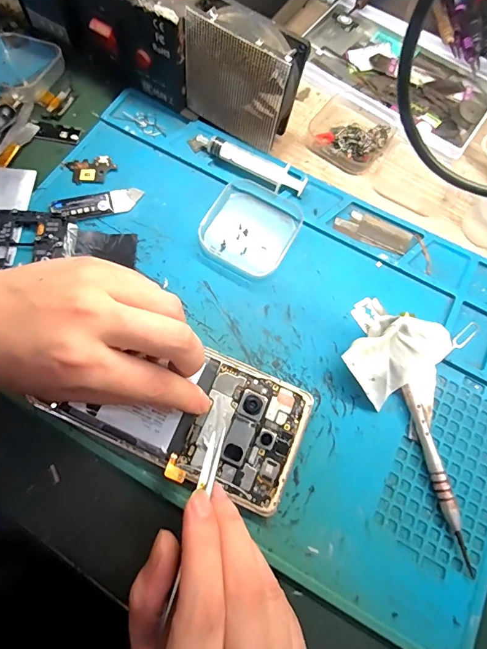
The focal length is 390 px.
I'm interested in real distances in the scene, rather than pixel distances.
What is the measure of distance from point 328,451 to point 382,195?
0.204m

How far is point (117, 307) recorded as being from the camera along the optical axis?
7.64 inches

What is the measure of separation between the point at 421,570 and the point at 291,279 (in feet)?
0.617

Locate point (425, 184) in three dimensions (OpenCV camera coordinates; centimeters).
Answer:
(15.1, -11.7, 32.0)

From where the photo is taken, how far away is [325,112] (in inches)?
12.81

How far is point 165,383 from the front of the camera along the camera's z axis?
0.206 m

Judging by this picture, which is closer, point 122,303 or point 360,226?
point 122,303

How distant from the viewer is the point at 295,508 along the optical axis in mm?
240

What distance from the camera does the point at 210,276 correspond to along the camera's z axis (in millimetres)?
276

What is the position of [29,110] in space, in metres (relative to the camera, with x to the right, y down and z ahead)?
(-0.177, -0.177, 0.302)

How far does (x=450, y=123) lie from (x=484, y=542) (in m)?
0.319

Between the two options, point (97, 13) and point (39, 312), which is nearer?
point (39, 312)

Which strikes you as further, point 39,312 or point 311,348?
point 311,348

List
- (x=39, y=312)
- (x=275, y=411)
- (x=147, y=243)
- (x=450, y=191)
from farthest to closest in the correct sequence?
(x=450, y=191), (x=147, y=243), (x=275, y=411), (x=39, y=312)

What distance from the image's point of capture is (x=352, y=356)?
24.9cm

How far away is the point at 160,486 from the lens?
236 millimetres

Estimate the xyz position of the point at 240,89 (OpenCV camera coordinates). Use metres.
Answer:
(-0.002, -0.168, 0.265)

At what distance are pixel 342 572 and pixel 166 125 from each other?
33.4 cm

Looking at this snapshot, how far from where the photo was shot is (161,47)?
256 mm

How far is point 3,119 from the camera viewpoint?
289mm

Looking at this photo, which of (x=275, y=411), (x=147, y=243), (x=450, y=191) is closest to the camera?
(x=275, y=411)

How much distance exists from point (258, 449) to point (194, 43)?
0.886 ft

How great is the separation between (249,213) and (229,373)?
12.1 cm
